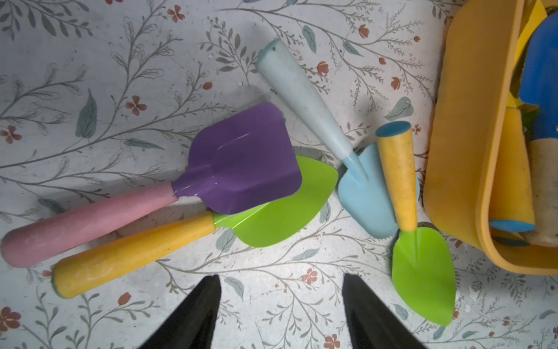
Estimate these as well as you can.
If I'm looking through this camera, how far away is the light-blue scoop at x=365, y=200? About 0.194 metres.
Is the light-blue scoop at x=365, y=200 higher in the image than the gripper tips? Yes.
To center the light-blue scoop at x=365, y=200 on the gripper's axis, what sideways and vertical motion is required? 0.086 metres to the right, then 0.021 metres down.
